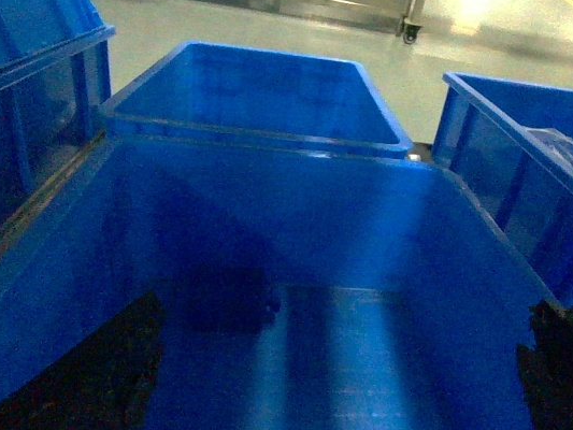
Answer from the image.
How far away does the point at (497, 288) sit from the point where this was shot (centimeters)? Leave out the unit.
31
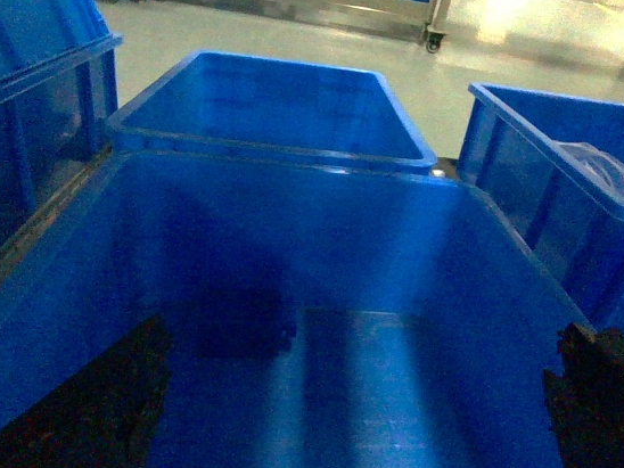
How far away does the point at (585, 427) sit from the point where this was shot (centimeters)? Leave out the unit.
8
